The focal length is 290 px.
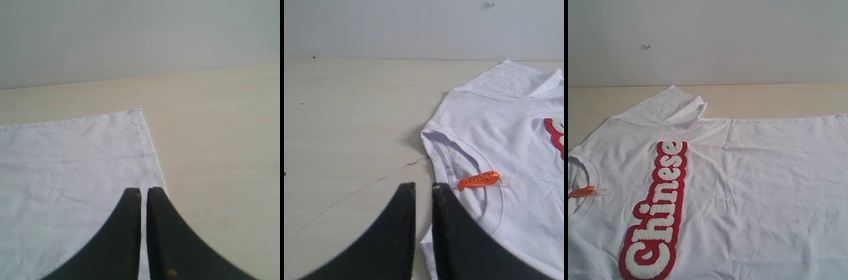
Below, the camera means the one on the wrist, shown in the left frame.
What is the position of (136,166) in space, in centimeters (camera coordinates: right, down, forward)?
(-0.5, 3.7, 40.3)

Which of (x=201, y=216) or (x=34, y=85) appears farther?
(x=34, y=85)

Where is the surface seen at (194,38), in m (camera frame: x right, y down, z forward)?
(0.115, -0.214, 0.603)

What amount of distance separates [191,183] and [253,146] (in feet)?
0.40

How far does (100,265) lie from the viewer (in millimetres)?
66

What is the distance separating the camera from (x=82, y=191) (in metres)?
0.37

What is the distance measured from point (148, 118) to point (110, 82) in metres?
0.18

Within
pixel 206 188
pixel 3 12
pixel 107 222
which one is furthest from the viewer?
pixel 3 12

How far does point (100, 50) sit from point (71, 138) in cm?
22.6

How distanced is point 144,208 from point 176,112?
0.734ft

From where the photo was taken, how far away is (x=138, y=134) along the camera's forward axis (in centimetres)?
46.5

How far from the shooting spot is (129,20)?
1.834 feet

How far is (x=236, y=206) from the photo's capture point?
1.111ft

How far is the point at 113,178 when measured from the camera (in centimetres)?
38.6

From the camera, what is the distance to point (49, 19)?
54.0cm

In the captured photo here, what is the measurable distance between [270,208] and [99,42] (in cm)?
43.8

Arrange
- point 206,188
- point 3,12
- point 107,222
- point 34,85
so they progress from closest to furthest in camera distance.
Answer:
point 107,222 < point 206,188 < point 3,12 < point 34,85

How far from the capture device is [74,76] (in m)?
0.63

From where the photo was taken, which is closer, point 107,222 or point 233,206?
point 107,222

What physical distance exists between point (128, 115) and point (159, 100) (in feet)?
0.25

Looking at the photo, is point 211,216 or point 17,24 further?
point 17,24

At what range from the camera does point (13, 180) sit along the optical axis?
39.6 cm

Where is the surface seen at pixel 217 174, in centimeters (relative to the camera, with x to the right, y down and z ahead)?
(10.3, 4.6, 38.1)
